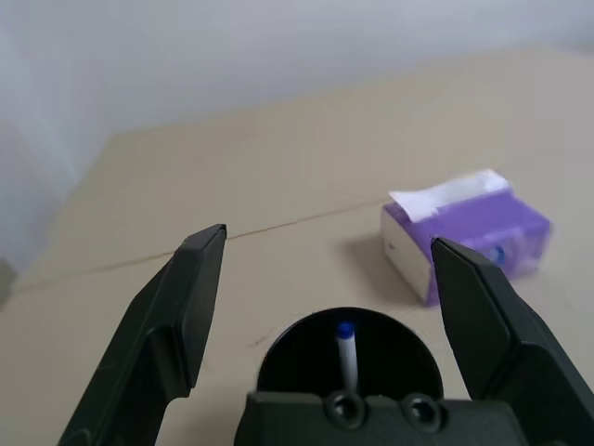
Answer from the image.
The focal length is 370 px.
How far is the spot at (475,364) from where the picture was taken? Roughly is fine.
approximately 9cm
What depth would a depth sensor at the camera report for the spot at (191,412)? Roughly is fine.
approximately 28cm
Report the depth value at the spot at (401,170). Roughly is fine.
approximately 54cm
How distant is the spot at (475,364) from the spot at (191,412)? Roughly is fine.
approximately 25cm
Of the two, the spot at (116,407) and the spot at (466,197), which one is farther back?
the spot at (466,197)
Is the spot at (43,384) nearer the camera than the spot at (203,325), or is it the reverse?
the spot at (203,325)
